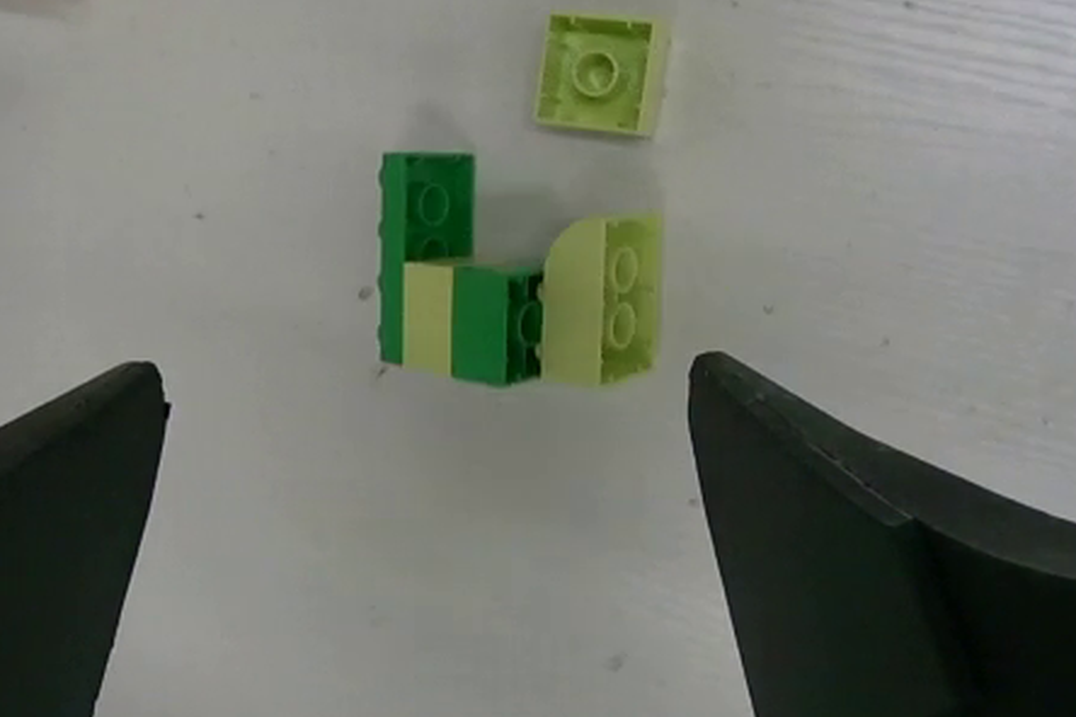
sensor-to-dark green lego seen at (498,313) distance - 262 millimeters.
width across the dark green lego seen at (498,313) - 26 millimeters.
